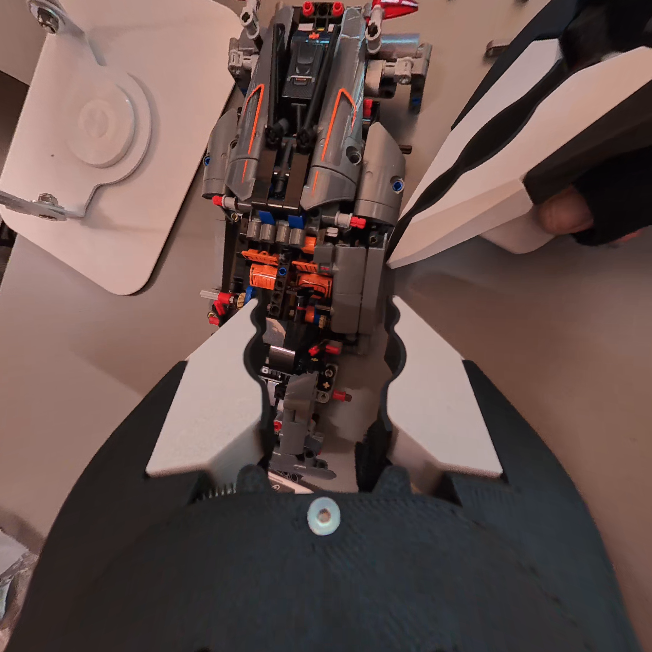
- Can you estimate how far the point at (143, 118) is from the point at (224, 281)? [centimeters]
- Looks like 14.6 cm.
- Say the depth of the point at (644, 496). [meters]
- Roughly 0.169 m from the viewpoint.
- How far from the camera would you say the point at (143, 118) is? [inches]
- I'd say 8.1 in.
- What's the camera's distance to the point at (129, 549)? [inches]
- Estimated at 1.8 in.
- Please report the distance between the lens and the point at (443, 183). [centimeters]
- The depth is 12.7 cm.
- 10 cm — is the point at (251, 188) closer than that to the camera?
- no
